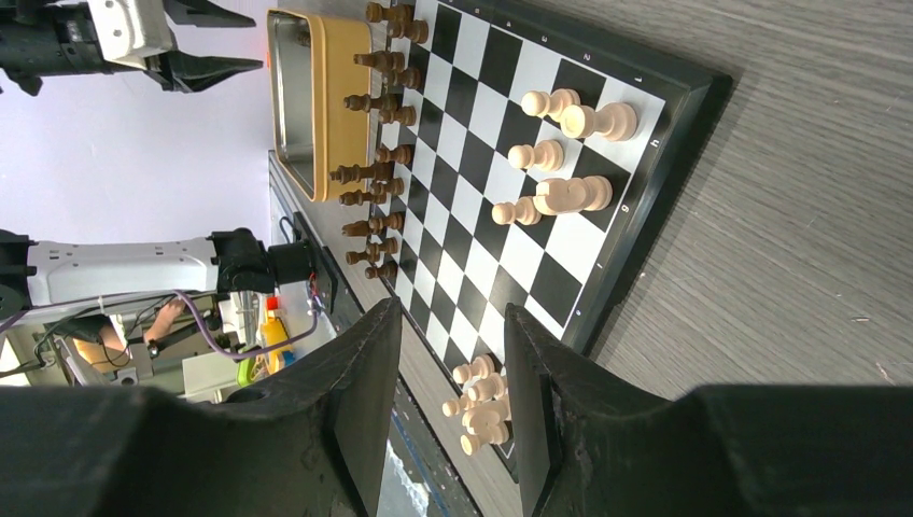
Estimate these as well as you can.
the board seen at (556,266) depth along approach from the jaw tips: 7.8 cm
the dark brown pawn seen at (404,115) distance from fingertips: 24.8 cm
